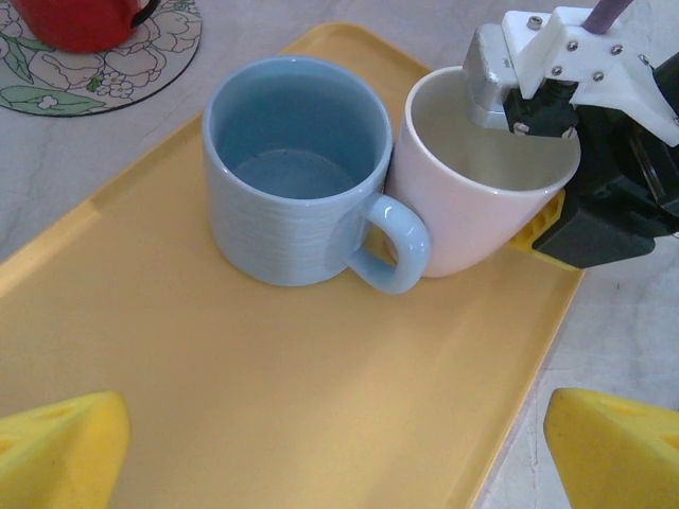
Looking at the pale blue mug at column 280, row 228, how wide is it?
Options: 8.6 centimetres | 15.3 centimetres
8.6 centimetres
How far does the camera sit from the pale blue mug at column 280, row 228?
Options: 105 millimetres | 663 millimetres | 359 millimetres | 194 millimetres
194 millimetres
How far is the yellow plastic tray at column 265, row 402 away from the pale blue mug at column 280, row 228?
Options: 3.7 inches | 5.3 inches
3.7 inches
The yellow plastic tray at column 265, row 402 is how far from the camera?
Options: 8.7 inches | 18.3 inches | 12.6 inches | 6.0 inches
8.7 inches
